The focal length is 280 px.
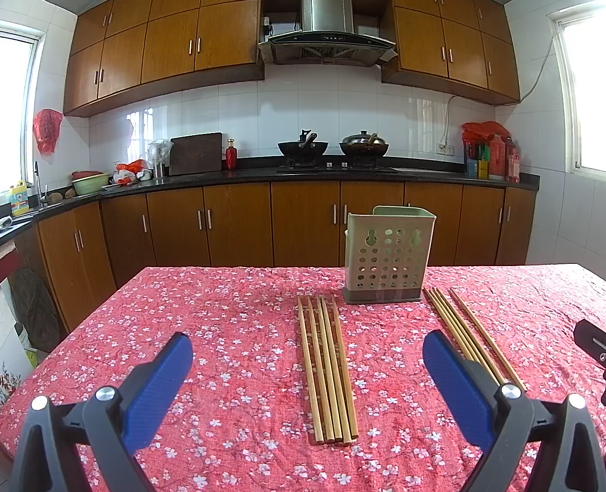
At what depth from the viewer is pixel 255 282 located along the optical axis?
0.496 metres

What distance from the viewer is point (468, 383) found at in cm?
6.8

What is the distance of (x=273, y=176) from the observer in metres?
1.449

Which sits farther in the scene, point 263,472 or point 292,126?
point 292,126

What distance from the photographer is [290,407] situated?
0.232 meters

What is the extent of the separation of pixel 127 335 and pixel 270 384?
0.227 m

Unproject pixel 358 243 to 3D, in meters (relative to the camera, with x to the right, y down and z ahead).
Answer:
(0.078, -0.004, 0.390)

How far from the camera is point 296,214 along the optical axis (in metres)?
1.517

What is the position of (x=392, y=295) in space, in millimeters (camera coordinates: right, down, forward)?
(142, 77, 418)

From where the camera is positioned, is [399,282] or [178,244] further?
[178,244]

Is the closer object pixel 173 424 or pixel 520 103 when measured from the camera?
pixel 173 424

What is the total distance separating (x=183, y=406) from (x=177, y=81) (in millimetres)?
1989

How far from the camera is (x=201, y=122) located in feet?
6.092

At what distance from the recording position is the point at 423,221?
37.6 cm

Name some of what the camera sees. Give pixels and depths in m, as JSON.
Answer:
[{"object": "counter", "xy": [220, 320], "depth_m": 0.380}, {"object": "pale perforated holder", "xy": [390, 255], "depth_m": 0.395}]

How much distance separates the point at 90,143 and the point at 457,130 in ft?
10.452

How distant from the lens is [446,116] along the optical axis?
1884 millimetres

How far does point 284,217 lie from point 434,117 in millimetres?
1511
